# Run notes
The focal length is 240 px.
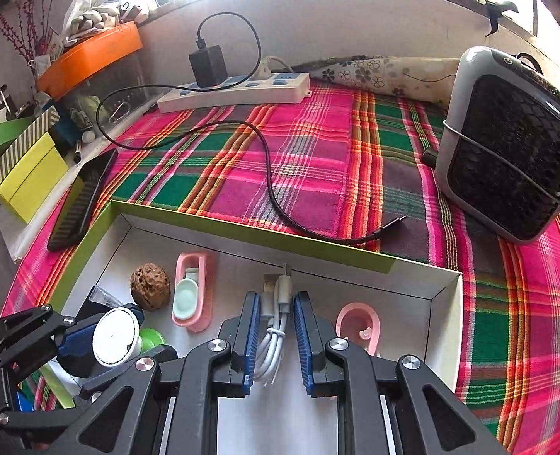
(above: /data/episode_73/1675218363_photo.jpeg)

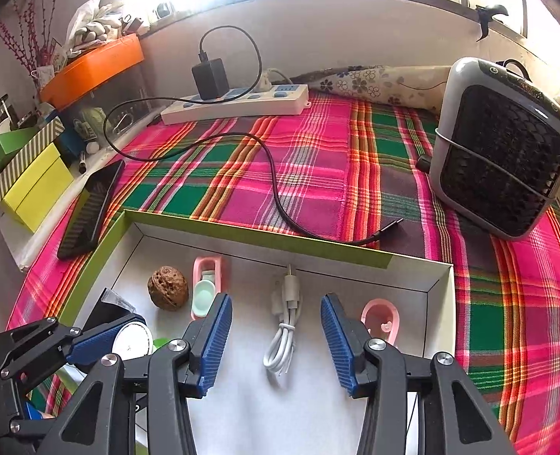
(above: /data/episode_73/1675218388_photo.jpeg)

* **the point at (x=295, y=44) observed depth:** 32.8 centimeters.
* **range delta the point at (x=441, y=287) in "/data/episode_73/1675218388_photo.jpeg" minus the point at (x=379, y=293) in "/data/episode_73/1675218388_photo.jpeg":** -2.5 centimeters.
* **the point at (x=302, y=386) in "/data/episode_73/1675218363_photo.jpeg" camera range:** 10.0 centimeters.
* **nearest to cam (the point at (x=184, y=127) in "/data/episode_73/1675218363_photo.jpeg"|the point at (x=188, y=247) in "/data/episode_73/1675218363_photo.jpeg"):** The point at (x=188, y=247) in "/data/episode_73/1675218363_photo.jpeg".
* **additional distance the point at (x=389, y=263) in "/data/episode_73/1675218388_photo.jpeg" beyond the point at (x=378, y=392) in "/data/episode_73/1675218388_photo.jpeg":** 6.6 centimeters.
